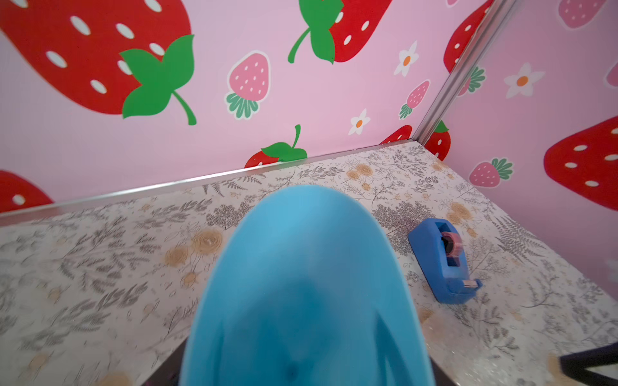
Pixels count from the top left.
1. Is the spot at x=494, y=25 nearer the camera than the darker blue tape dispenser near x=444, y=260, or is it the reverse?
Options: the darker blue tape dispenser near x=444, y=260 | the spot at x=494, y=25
the darker blue tape dispenser near x=444, y=260
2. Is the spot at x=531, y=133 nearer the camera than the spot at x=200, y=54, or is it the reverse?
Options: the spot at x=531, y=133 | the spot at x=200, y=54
the spot at x=200, y=54
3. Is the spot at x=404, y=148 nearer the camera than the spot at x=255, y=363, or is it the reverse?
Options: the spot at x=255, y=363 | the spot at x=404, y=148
the spot at x=255, y=363
